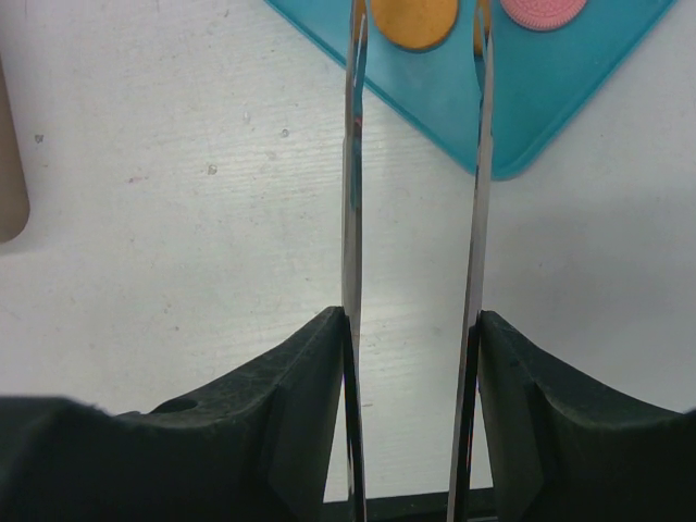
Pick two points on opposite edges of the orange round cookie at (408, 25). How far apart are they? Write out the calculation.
Physical size: about 3.6 cm
Endpoints: (376, 25), (454, 25)
Size in pixels = 454 - 376 = 78 px
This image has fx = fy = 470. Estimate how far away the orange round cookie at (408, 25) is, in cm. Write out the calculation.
Distance = focal length * physical size / size in pixels = 470 * 3.6 / 78 = 21.7 cm
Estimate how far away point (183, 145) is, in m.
0.243
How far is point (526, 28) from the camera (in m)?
0.226
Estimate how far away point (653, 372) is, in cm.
25.0
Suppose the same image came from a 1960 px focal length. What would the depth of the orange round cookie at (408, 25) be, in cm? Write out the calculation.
Distance = focal length * physical size / size in pixels = 1960 * 3.6 / 78 = 90.5 cm
